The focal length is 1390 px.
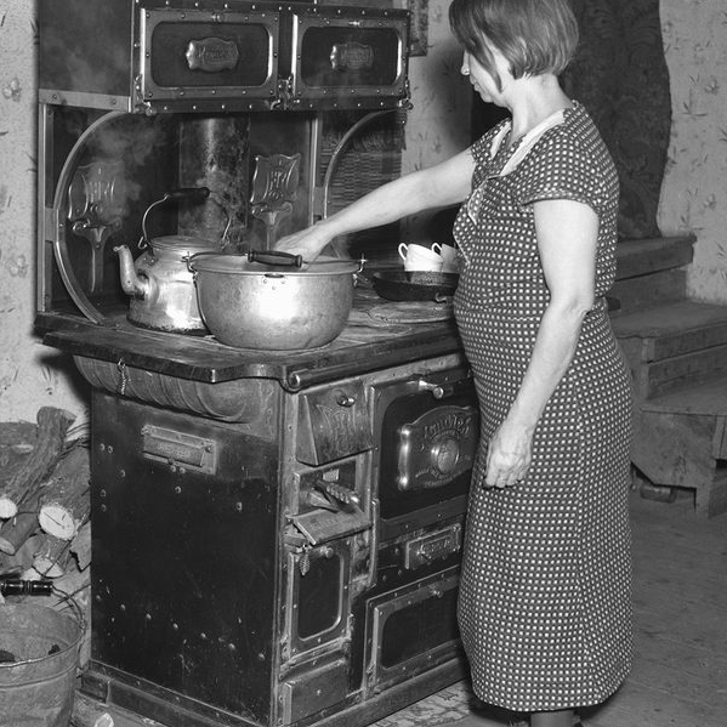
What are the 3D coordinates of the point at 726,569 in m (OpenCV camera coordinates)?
(1.18, 0.67, 4.49)

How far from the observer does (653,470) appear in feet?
16.7

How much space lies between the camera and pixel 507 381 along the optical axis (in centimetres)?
278

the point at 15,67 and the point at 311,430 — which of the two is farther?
the point at 15,67

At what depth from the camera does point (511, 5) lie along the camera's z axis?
264 centimetres

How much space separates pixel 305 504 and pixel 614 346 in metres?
0.74

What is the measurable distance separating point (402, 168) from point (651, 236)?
5.19ft

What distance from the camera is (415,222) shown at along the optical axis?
4.54 metres

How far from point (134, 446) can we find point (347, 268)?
64 centimetres

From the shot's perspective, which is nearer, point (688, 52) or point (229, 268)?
point (229, 268)

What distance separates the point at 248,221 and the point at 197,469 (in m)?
0.92

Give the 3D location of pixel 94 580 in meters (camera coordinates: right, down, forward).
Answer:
(-0.64, 0.51, 3.29)

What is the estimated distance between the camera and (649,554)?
4.61m

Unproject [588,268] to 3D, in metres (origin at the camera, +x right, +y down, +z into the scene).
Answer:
(0.42, -0.18, 2.58)

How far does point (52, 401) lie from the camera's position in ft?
12.3

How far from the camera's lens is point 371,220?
3.19 metres

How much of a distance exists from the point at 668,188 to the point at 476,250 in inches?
129

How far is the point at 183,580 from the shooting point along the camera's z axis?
3.08 m

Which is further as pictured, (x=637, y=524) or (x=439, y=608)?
(x=637, y=524)

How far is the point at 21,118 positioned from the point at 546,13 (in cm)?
151

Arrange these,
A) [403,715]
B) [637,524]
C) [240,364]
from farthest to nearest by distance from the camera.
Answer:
[637,524] > [403,715] > [240,364]

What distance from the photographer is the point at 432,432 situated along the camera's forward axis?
10.7 ft

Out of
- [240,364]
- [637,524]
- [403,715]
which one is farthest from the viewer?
[637,524]
